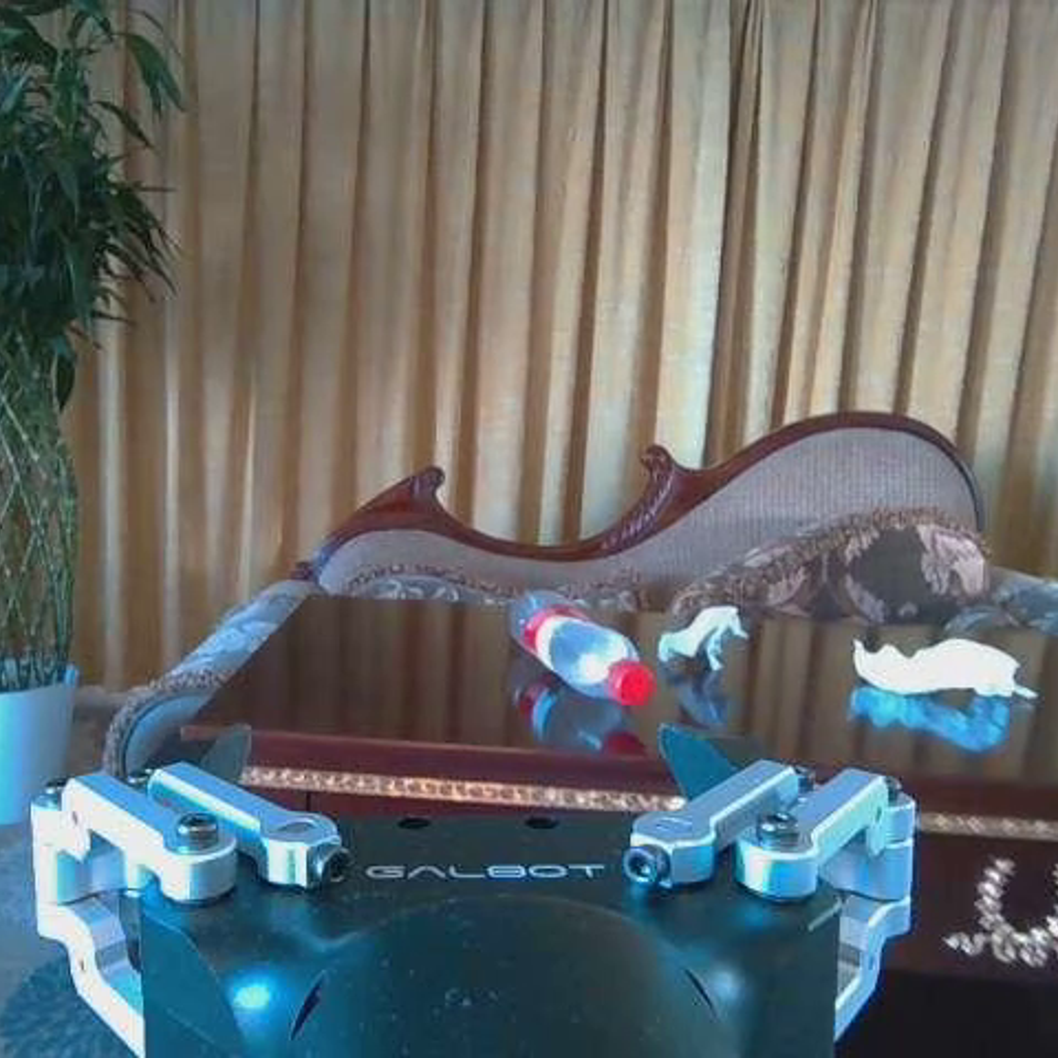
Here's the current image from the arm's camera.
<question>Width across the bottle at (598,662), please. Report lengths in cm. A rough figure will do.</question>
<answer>approx. 5 cm</answer>
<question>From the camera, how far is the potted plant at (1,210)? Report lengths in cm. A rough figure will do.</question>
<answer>approx. 192 cm</answer>
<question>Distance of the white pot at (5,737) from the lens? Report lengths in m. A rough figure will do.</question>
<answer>approx. 2.08 m</answer>
